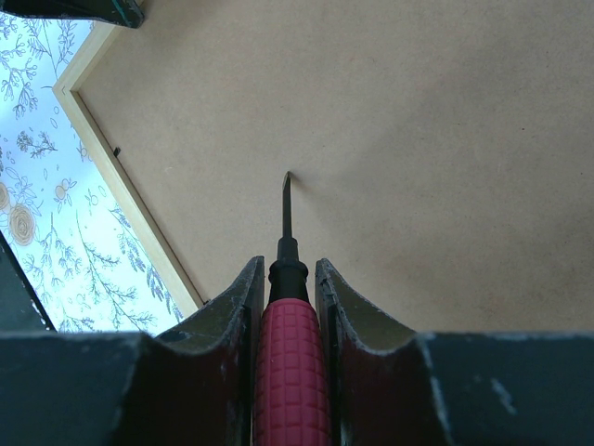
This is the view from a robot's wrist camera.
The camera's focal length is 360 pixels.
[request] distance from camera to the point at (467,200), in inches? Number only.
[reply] 7.2
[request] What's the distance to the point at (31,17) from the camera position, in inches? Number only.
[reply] 8.1
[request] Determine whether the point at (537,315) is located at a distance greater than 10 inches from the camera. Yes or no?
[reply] No.
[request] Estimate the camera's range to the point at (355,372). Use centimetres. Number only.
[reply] 3.2
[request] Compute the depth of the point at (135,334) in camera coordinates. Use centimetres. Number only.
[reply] 3.4
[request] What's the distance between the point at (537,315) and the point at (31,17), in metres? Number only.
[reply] 0.315
